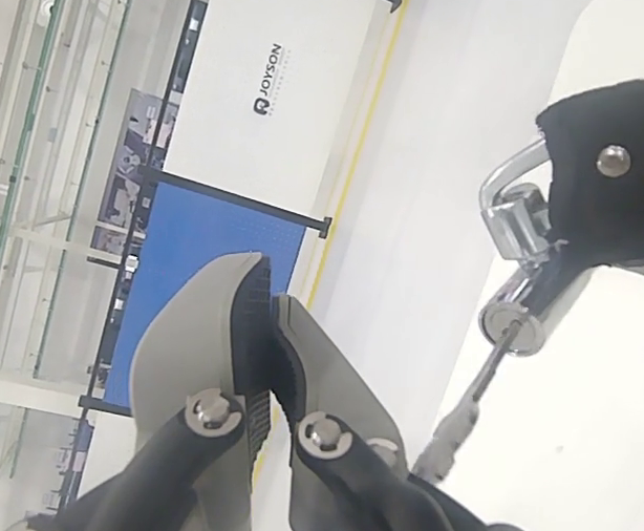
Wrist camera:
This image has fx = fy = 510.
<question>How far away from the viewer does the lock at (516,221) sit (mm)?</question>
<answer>151 millimeters</answer>
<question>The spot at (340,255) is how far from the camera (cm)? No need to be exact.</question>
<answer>291 centimeters</answer>
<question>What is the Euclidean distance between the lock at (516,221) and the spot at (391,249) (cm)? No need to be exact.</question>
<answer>221 centimeters</answer>
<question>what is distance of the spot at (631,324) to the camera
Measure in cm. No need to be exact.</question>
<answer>44 centimeters</answer>
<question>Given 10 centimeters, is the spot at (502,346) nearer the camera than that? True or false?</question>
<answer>False</answer>
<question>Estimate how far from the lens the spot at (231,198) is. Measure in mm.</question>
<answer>3098 millimeters</answer>
